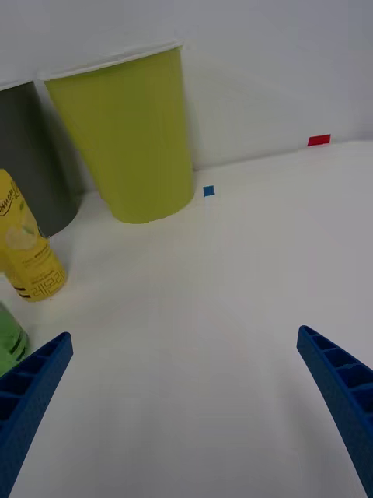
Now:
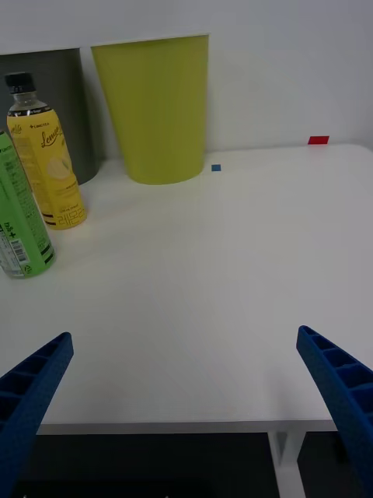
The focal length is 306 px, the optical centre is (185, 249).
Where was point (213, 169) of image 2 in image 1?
[205, 192]
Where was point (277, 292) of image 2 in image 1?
[305, 380]
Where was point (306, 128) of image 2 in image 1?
[304, 129]
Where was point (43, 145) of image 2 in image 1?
out of view
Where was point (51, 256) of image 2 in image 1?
[24, 349]
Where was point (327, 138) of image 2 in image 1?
[328, 136]
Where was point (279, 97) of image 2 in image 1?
[269, 100]
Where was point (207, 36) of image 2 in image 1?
[178, 48]
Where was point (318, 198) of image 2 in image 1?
[333, 222]
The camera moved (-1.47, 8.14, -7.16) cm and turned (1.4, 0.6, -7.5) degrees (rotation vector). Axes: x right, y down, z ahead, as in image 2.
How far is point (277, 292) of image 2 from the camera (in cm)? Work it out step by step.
Match in image 1: (305, 380)
Lens distortion: small
With the camera's turn undone = (305, 380) rotated by (-1.4, -0.6, 7.5) degrees = (284, 403)
Parallax in y = 403 - 292 = 111 px
Pixels from centre = 403 - 249 = 154 px
Depth = (focal length * move down - pixels from centre * move ahead) / parallax = (306 * 8.14 - 154 * (-7.16)) / 111 = (2490.84 - (-1102.64)) / 111 = 3593.48 / 111 = 32.4 cm
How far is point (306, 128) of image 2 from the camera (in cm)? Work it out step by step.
Match in image 1: (304, 129)
Lens distortion: small
With the camera's turn undone = (304, 129) rotated by (-1.4, -0.6, 7.5) degrees = (313, 154)
Parallax in y = 154 - 128 = 26 px
Pixels from centre = 154 - 249 = -95 px
Depth = (focal length * move down - pixels from centre * move ahead) / parallax = (306 * 8.14 - (-95) * (-7.16)) / 26 = (2490.84 - 680.2) / 26 = 1810.64 / 26 = 69.6 cm
